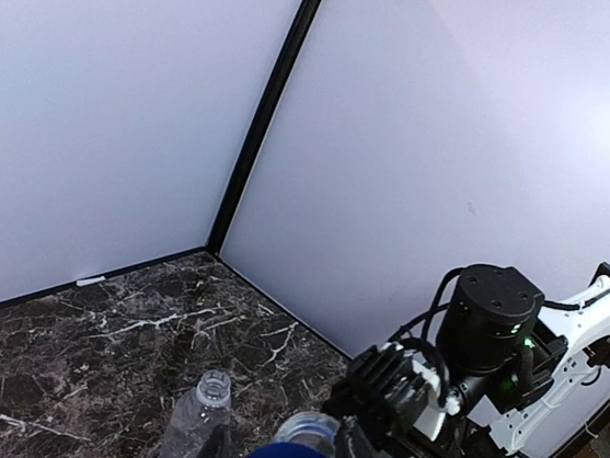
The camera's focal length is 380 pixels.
- distance from camera to the surface at (570, 52)? In centimeters, please.
- 52.9 centimeters
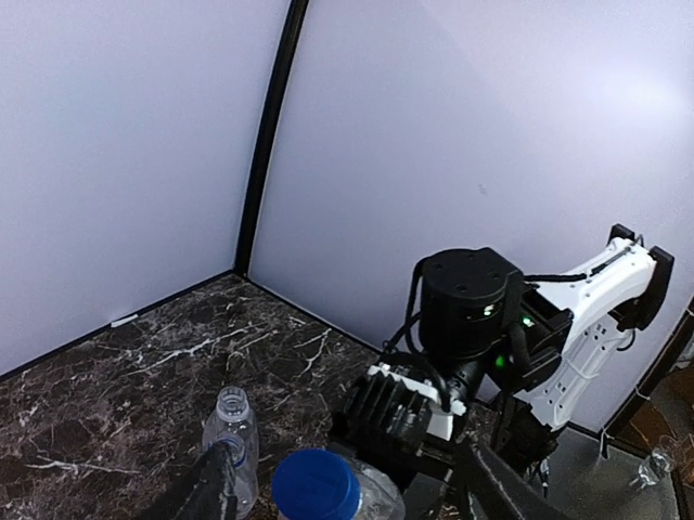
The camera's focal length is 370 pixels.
- distance from camera to the surface at (310, 78)? In centimeters, please.
- 76.4 centimeters
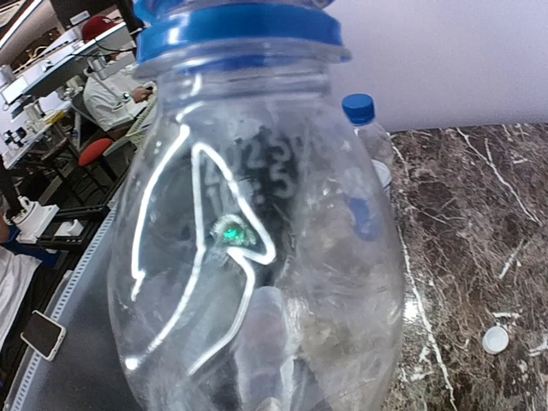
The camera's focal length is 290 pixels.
- distance from camera to the surface at (509, 143)? In centimeters, please.
- 44.5 centimeters
